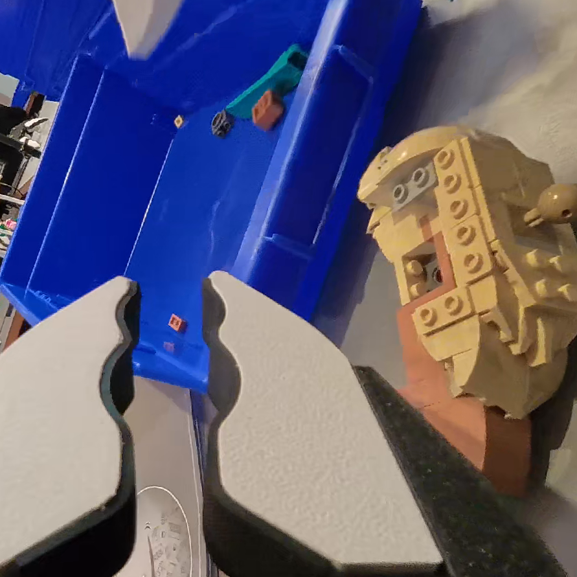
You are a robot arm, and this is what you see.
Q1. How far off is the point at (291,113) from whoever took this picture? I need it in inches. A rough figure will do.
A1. Roughly 9 in.

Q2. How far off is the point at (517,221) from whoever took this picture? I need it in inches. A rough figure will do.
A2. Roughly 6 in.

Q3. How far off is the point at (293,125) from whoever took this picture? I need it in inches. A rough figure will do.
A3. Roughly 8 in.

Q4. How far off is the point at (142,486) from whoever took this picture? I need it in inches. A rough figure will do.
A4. Roughly 12 in.

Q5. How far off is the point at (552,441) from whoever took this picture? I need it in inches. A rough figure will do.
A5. Roughly 6 in.

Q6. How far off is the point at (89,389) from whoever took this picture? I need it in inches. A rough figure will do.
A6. Roughly 3 in.

